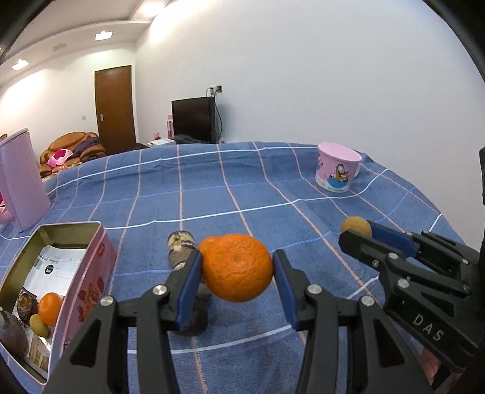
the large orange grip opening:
0.044 m
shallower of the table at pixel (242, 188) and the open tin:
The open tin
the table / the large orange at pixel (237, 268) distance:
0.259 m
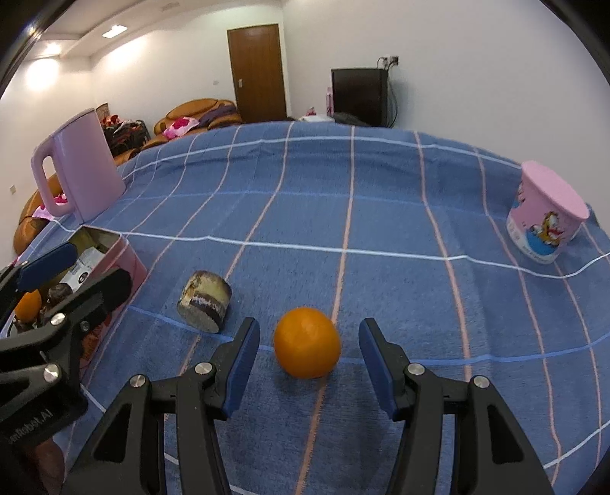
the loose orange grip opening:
0.035 m
